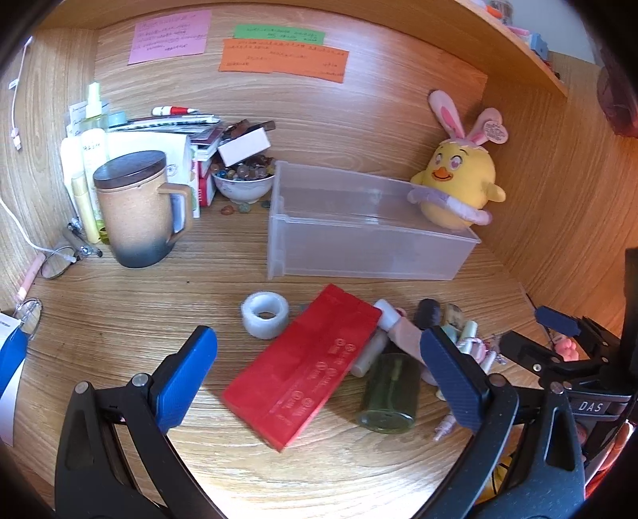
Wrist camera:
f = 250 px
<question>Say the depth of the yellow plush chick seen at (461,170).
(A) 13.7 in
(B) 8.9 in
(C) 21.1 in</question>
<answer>(A)</answer>
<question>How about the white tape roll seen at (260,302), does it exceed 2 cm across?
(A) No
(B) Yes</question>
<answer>(B)</answer>
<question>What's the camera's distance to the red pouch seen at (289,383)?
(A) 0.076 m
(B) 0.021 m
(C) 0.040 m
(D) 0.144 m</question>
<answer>(D)</answer>
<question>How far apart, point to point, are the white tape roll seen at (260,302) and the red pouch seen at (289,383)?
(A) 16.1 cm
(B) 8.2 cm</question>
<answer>(B)</answer>
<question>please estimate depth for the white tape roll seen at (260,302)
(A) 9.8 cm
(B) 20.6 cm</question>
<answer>(B)</answer>
